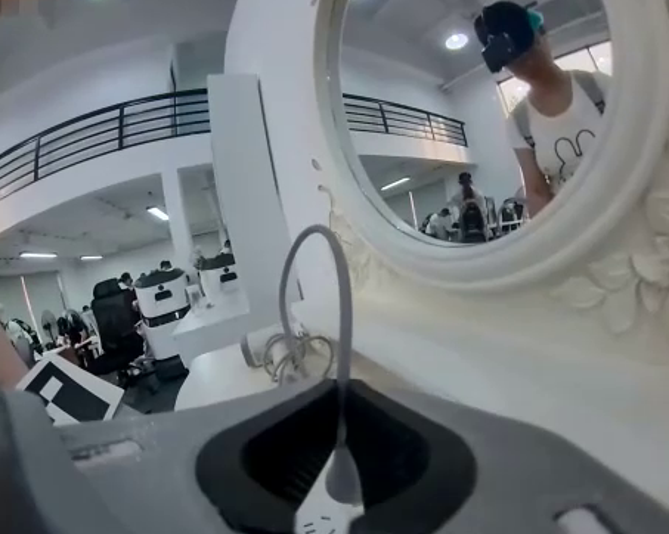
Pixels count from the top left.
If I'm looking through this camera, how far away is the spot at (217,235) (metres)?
3.64 m
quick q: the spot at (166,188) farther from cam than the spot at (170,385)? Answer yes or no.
yes
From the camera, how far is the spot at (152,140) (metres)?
2.50 m
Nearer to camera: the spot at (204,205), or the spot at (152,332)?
the spot at (152,332)
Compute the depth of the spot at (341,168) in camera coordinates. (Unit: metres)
0.42 m
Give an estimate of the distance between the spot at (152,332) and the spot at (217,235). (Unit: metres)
2.20 m
